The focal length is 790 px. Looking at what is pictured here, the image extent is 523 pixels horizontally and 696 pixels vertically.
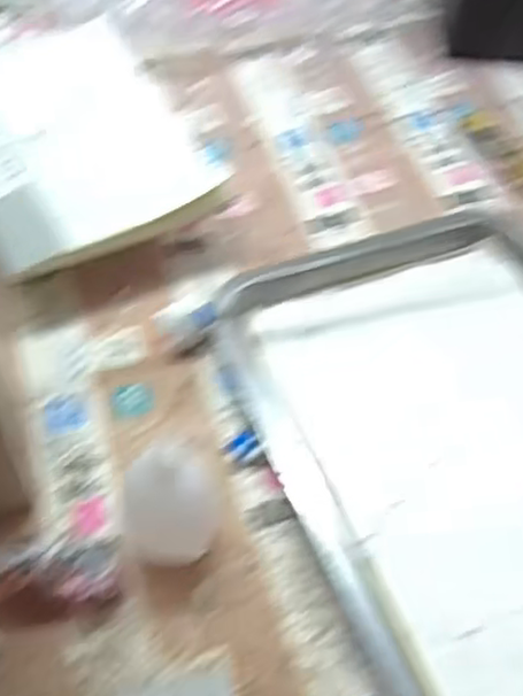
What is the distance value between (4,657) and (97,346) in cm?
17.8

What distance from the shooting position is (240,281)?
1.498 ft

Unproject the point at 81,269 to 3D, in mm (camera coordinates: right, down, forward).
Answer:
(-111, -47, 480)

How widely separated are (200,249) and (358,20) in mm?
262

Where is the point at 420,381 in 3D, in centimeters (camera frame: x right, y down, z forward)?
(8.8, 2.0, 44.6)

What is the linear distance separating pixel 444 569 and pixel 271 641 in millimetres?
93

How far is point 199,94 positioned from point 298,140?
84mm

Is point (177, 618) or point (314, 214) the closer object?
point (177, 618)

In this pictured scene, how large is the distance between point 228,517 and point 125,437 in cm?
7.1

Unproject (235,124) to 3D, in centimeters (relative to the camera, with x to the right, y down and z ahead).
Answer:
(-2.0, -15.7, 57.0)

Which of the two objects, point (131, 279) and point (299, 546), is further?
point (131, 279)

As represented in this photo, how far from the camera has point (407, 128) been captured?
1.894 feet

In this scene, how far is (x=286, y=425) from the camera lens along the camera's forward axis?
1.298ft

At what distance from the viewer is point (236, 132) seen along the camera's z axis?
0.565 m

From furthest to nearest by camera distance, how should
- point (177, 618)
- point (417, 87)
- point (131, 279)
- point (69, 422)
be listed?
point (417, 87), point (131, 279), point (69, 422), point (177, 618)

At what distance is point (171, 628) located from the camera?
34.5 centimetres

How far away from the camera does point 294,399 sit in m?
0.422

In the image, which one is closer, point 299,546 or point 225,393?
point 299,546

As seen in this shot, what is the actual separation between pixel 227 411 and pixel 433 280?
0.156 metres

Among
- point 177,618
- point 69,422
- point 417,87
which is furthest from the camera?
point 417,87

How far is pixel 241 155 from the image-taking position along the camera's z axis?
0.551 meters

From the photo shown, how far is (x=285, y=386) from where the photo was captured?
42.7 cm

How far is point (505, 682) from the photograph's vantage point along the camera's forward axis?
0.344 m
